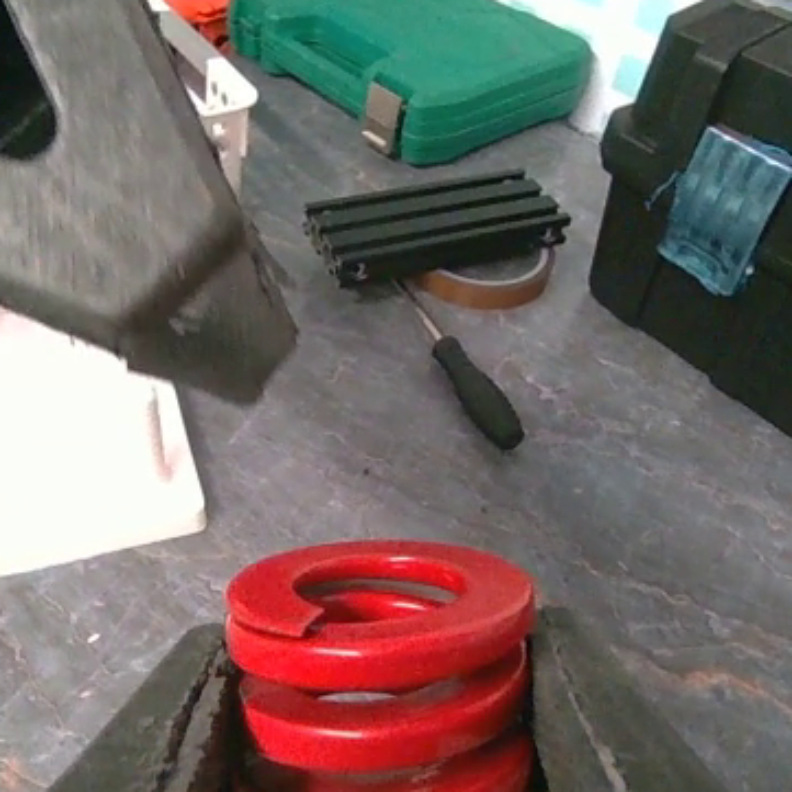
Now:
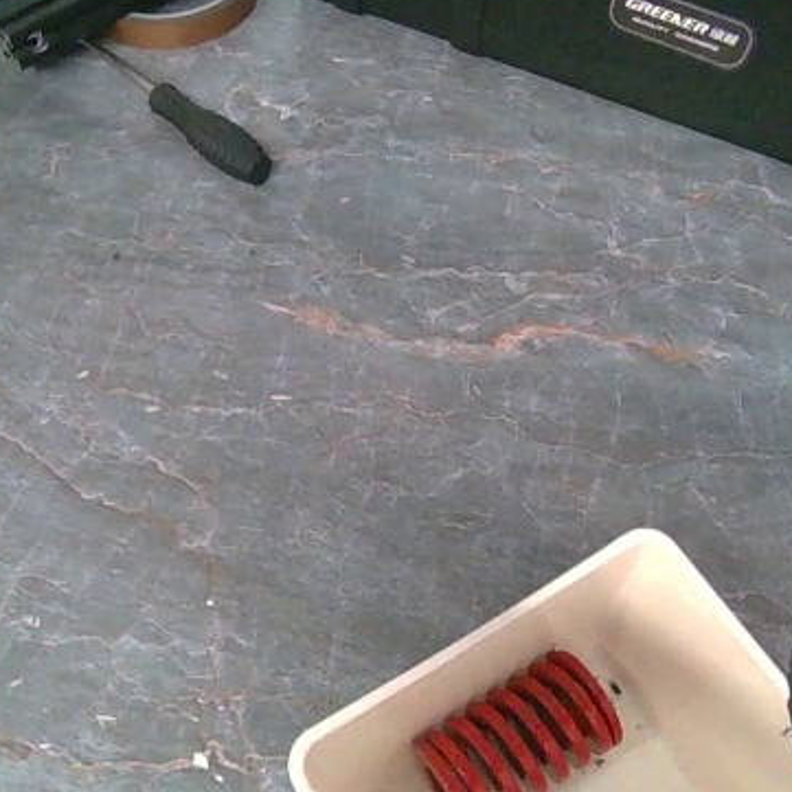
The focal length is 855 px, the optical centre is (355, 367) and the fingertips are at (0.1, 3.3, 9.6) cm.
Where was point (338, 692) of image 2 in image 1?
out of view
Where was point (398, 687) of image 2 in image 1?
out of view
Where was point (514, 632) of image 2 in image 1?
out of view
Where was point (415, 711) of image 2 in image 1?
out of view
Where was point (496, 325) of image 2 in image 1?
[691, 660]
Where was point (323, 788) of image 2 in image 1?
out of view
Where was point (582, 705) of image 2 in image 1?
out of view
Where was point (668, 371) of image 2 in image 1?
out of view
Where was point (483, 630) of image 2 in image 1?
out of view
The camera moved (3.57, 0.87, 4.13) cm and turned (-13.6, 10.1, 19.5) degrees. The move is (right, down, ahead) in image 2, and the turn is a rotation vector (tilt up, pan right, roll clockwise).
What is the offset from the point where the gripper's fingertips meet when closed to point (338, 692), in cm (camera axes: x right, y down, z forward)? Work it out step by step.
In image 1: out of view, so can't triangulate
Depth by eye ≈ 26.1 cm
Right of the camera = (x − centre x) × depth ÷ focal length = (338 − 355) × 26.1 ÷ 855 = -0.5 cm
Down from the camera = (y − centre y) × depth ÷ focal length = (692 − 367) × 26.1 ÷ 855 = 9.9 cm
Offset = (right, down, depth) − fingertips = (-0.5, 9.9, 26.1) − (0.1, 3.3, 9.6) = (-0.6, 6.6, 16.5) cm
Between the fingers? no
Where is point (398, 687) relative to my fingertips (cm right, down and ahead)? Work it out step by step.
In image 1: out of view, so can't triangulate
Depth by eye ≈ 19.4 cm
Right of the camera = (x − centre x) × depth ÷ focal length = (398 − 355) × 19.4 ÷ 855 = 1.0 cm
Down from the camera = (y − centre y) × depth ÷ focal length = (687 − 367) × 19.4 ÷ 855 = 7.3 cm
Offset = (right, down, depth) − fingertips = (1.0, 7.3, 19.4) − (0.1, 3.3, 9.6) = (0.9, 4.0, 9.8) cm
Between the fingers? no
